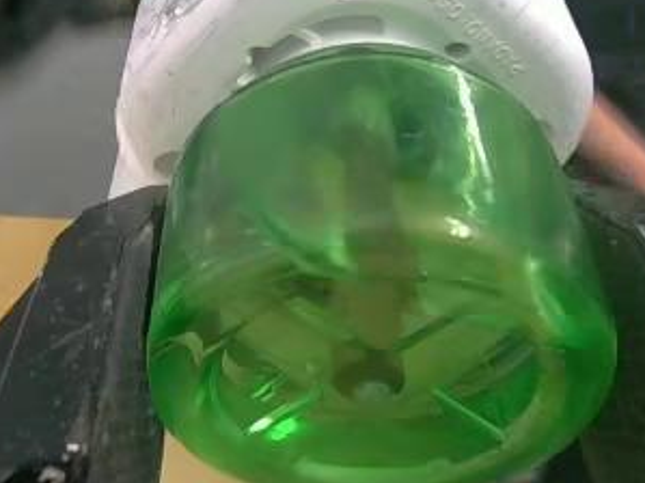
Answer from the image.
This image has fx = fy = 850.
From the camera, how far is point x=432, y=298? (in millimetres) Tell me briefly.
It's roughly 70 millimeters from the lens.
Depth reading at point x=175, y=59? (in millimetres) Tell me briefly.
Depth: 94 millimeters.
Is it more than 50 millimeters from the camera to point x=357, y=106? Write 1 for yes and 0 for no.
1
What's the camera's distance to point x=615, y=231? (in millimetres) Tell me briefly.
Point x=615, y=231 sits about 79 millimeters away.
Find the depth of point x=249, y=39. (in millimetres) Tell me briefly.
Point x=249, y=39 sits about 91 millimeters away.
